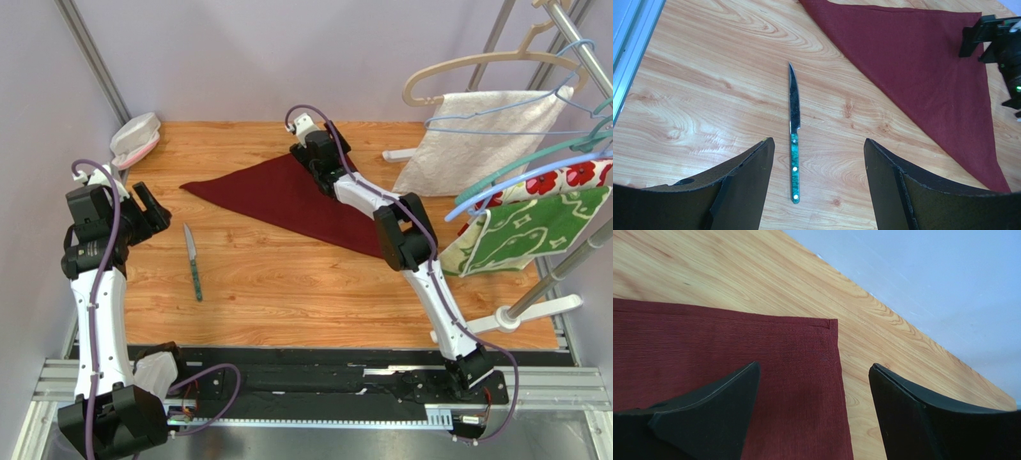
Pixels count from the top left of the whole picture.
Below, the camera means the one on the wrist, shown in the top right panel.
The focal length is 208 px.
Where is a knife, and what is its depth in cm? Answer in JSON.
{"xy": [793, 129], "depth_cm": 34.8}
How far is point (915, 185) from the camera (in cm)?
7.1
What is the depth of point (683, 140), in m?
0.297
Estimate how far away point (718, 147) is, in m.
0.313
